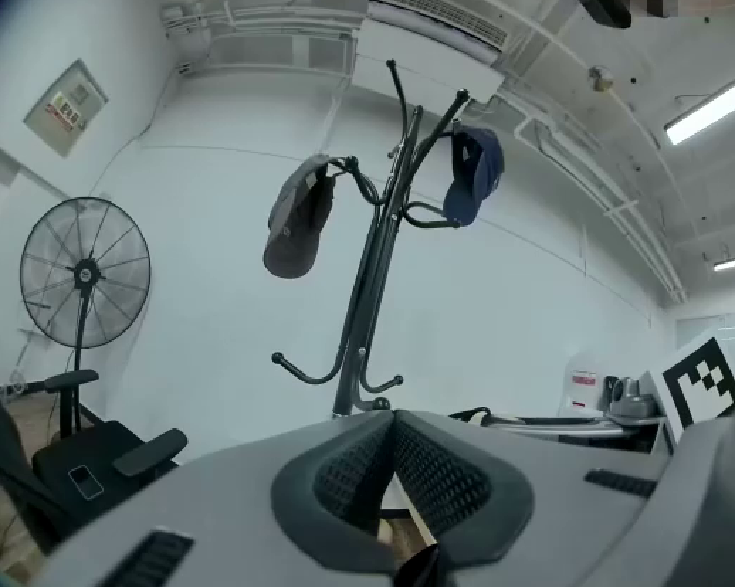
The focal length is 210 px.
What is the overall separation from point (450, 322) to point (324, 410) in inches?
36.33

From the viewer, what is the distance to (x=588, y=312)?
5.103 feet

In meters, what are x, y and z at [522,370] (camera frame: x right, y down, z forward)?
(1.167, 0.582, 1.318)

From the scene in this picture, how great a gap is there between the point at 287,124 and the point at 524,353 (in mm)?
2513

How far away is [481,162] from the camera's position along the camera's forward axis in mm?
372

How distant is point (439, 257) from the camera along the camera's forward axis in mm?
1366

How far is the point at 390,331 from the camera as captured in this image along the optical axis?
1.228 meters

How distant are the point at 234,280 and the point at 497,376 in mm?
1787

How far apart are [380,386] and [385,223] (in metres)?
0.312

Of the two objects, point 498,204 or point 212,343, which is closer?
point 212,343

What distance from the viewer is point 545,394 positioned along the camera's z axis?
4.310ft

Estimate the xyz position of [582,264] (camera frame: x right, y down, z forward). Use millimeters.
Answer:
(2272, -355, 1647)

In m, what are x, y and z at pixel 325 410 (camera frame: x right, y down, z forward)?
(-0.241, 0.638, 1.086)

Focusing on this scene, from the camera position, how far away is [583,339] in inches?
58.44

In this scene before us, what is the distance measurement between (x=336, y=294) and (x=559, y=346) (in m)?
1.904

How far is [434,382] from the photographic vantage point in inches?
47.57

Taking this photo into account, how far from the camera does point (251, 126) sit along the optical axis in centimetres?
134.3

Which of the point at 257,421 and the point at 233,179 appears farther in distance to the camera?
the point at 233,179

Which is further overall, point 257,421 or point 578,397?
point 578,397

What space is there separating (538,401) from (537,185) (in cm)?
209.7

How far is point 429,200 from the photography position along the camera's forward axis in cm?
143.2
